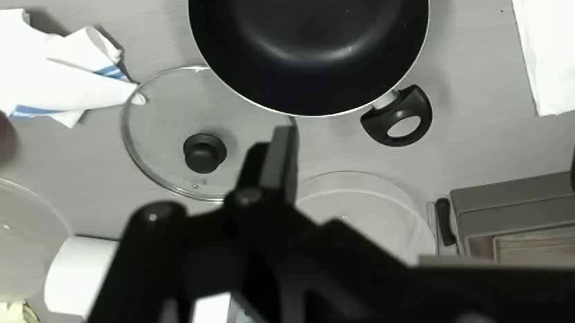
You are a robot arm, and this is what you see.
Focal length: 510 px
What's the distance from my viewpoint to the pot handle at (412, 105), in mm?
Along the camera's viewing axis, the pot handle at (412, 105) is 563 millimetres out.
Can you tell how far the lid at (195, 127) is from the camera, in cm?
The estimated depth of the lid at (195, 127) from the camera is 71.5 centimetres.
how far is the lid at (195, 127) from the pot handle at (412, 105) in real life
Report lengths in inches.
A straight line from the pot handle at (412, 105) to the lid at (195, 127) would be 12.8 inches long.
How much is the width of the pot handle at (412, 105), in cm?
From the image, the width of the pot handle at (412, 105) is estimated at 7.8 centimetres.
